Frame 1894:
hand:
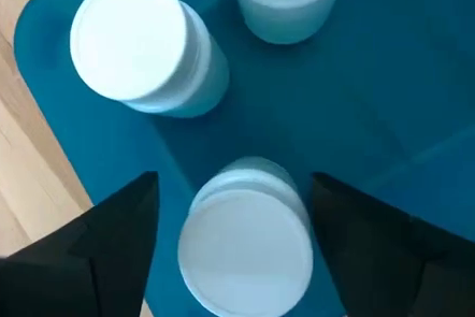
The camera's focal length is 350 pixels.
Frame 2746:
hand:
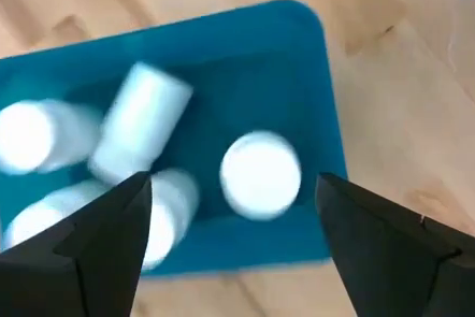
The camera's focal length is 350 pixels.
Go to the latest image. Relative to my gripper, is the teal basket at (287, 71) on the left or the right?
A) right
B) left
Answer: A
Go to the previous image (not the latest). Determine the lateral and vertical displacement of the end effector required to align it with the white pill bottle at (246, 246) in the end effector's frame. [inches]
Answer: Right by 0.0 inches, down by 0.1 inches
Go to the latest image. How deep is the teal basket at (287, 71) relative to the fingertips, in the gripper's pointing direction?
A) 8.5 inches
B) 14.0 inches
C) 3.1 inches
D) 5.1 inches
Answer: D
